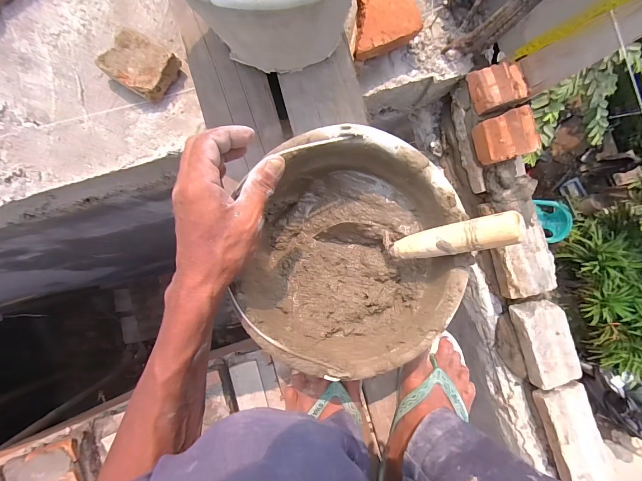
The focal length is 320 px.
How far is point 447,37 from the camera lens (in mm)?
585

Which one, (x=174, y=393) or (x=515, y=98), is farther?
(x=515, y=98)

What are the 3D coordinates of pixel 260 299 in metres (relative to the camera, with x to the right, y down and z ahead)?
(-0.069, 0.067, 0.360)

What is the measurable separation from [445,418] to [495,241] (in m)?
0.230

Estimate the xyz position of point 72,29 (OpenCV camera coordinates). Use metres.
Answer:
(-0.424, -0.361, 0.541)

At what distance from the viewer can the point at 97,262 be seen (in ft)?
4.241

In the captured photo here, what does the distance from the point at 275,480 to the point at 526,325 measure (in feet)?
2.243

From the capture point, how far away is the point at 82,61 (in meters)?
0.543

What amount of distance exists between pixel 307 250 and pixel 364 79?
1.164 feet

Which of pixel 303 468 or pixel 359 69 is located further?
pixel 359 69

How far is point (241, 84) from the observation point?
0.488m

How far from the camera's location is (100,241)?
1146 millimetres

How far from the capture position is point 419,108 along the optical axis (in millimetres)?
712

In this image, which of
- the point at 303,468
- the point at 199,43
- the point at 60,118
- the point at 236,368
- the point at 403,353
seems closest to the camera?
the point at 303,468

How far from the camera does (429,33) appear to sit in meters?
0.587

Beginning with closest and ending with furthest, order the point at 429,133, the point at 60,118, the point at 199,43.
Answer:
the point at 199,43 → the point at 60,118 → the point at 429,133

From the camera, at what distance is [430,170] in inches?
12.95

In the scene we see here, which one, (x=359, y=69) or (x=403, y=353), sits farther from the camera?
(x=359, y=69)

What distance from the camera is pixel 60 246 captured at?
1008mm

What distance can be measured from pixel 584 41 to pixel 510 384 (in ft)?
2.188

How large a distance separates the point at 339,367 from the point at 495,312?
1.714 feet

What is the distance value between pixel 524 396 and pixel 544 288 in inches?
10.33

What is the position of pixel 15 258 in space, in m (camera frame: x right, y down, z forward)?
(-0.916, 0.055, 0.950)
